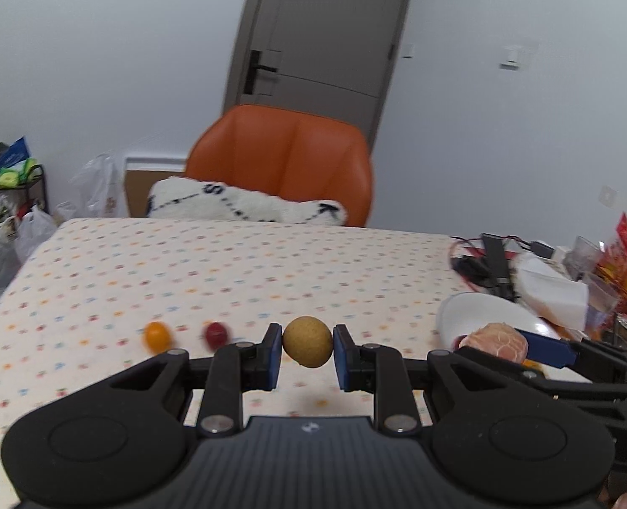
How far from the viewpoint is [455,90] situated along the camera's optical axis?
3.738 ft

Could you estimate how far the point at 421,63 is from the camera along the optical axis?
1.327 meters

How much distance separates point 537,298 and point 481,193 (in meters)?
0.776

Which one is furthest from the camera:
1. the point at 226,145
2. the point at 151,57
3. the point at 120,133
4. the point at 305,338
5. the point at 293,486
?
the point at 120,133

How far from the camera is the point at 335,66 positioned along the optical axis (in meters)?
1.466

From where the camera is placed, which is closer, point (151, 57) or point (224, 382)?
point (224, 382)

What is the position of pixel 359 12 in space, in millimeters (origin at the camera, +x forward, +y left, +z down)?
(1324, -252, -1326)

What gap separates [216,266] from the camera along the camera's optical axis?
0.355 metres

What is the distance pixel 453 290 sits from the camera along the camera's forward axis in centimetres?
42.5

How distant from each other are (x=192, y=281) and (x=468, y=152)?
1.180 meters

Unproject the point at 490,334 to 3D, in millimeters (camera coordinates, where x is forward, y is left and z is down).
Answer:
(161, -106, 48)

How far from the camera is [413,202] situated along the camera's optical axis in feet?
4.750

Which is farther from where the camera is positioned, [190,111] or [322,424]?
[190,111]

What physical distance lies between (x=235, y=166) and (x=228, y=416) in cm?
77.9

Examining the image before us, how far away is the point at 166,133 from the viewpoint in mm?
1387

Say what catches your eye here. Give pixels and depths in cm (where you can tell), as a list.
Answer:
- orange chair (283,162): 79.8 cm
- small red fruit (216,333): 24.1 cm
- white fluffy cushion (245,202): 70.6 cm
- round tan-yellow fruit (307,341): 14.7 cm
- rack (10,204)
- dotted tablecloth (229,271): 35.2 cm

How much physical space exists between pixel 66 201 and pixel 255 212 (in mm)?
1405

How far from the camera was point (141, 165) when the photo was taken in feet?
4.566
